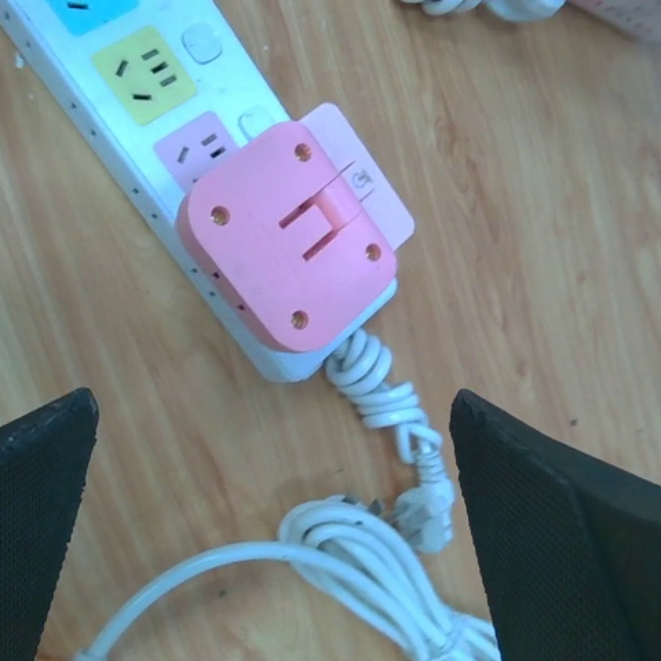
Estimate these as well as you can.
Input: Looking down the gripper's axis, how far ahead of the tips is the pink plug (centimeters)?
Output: 5.9
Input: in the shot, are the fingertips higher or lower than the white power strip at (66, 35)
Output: lower
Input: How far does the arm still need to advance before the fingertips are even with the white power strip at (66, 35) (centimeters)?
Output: 15.5
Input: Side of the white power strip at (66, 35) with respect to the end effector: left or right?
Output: left
